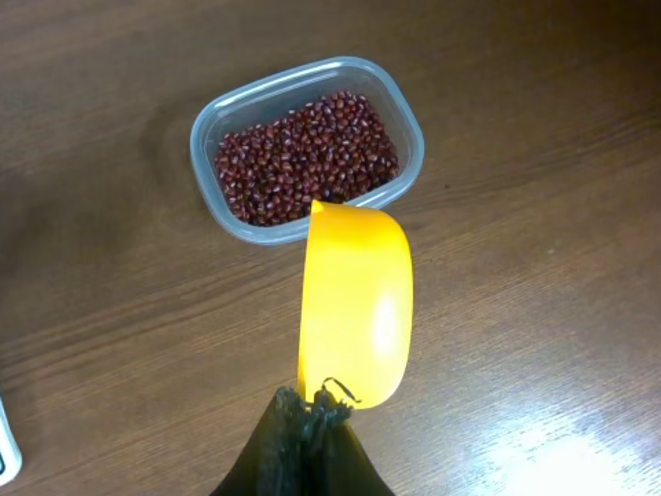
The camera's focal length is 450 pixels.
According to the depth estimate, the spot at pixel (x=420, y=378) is 357 millimeters from the camera.
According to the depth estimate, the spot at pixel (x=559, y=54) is 453 millimeters from the camera.
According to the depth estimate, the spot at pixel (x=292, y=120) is 356 millimeters from the camera.
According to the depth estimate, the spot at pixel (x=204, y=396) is 335 millimeters from the camera.
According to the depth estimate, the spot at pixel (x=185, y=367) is 339 millimeters from the camera.
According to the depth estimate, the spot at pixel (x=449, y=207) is 397 millimeters from the camera.
